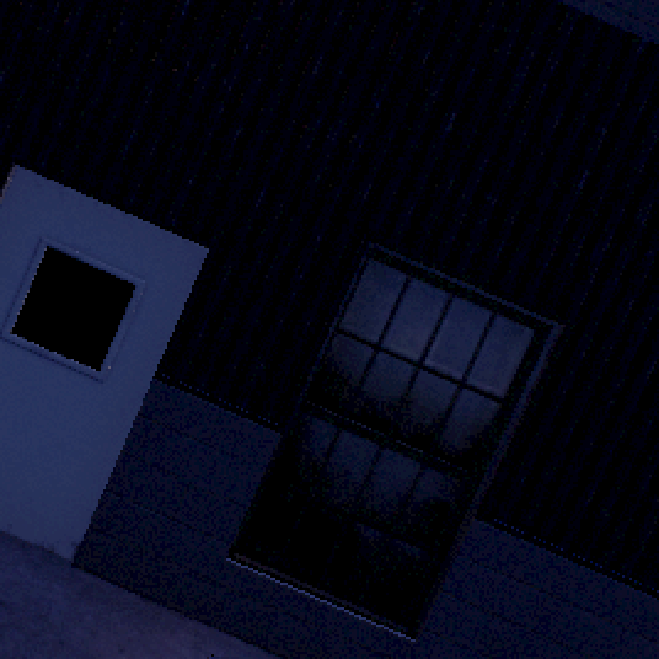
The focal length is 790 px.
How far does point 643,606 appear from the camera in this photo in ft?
20.2

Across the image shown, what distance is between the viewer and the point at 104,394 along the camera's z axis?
18.0 ft

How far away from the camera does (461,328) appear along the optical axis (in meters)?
5.99

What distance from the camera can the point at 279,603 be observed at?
570cm

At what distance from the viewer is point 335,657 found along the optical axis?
5.79 m

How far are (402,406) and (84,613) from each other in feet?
8.70

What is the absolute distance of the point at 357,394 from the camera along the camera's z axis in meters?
5.88

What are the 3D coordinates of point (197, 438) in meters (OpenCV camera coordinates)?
(-0.98, 0.79, 5.54)

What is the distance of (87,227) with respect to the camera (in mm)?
5421

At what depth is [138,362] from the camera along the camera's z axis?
5.53 metres

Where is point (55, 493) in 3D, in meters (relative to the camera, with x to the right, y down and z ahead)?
(-2.03, 1.20, 5.47)

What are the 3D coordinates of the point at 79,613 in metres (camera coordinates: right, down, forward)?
(-1.62, 1.82, 4.80)

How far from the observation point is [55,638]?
4356 millimetres
